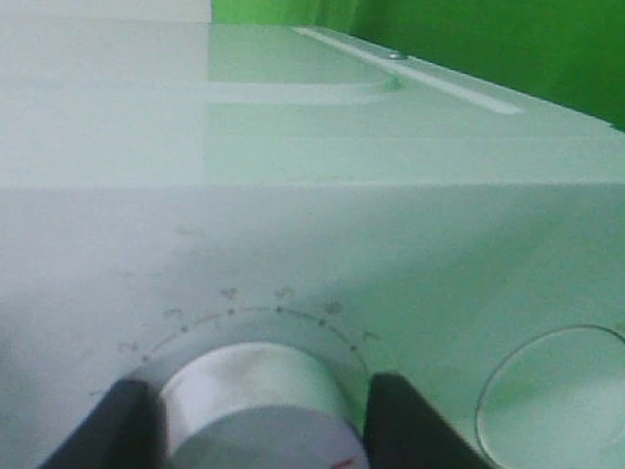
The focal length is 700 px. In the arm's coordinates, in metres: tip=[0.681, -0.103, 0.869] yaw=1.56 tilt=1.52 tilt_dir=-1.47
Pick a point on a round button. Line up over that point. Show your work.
Round button: pixel (564, 395)
Where the gripper would land: (252, 438)
Gap right in the picture ≈ -0.007 m (as if seen from straight overhead; perspective puts the point's pixel right of the landing spot)
Gap up in the picture ≈ 0.002 m
Picture right, in the arm's axes = (cos(yaw), sin(yaw)) = (cos(1.56), sin(1.56)) = (0.011, 1.000)
Picture up, in the arm's axes = (-sin(yaw), cos(yaw)) = (-1.000, 0.011)
Move = gap right × picture right + gap up × picture up = -0.007 × (0.011, 1.000) + 0.002 × (-1.000, 0.011) = (-0.002, -0.007) m
Target = tip + move = (0.681, -0.103) + (-0.002, -0.007) = (0.679, -0.110) m
Distance to move = √((-0.002)² + (-0.007)²) = 0.007 m
Lined up already (within 0.02 m)? 0.007 < 0.02, so yes
